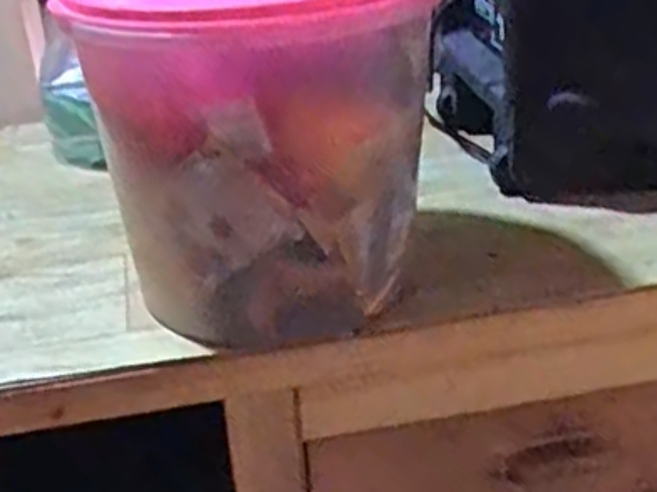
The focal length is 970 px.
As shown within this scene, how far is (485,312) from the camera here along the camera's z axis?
710mm

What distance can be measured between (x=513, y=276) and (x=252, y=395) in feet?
0.72

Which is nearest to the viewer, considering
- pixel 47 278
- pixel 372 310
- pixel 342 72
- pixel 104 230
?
pixel 342 72

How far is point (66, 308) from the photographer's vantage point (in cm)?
75.6

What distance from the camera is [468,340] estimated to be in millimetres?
715

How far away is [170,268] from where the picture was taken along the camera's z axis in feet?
2.18

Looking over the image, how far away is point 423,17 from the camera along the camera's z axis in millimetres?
645

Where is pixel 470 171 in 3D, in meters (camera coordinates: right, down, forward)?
(0.145, -0.076, 0.988)

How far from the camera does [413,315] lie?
27.70 inches

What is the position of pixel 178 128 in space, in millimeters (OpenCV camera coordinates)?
(-102, -80, 653)

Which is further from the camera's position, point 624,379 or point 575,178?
point 575,178

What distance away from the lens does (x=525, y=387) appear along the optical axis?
29.04 inches

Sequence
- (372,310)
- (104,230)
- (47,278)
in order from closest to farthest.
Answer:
1. (372,310)
2. (47,278)
3. (104,230)

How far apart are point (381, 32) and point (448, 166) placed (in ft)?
1.28

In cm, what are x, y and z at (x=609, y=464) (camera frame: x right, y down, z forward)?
(22.9, 17.9, 79.0)

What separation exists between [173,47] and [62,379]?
242 millimetres

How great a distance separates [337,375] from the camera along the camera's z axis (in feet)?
2.32

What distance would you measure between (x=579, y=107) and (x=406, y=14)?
0.28 metres

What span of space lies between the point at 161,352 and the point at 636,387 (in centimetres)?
37.4

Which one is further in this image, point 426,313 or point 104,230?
point 104,230

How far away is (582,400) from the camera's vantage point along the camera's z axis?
2.489 feet

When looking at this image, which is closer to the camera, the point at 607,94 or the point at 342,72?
the point at 342,72

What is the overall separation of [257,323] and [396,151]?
15.4 centimetres
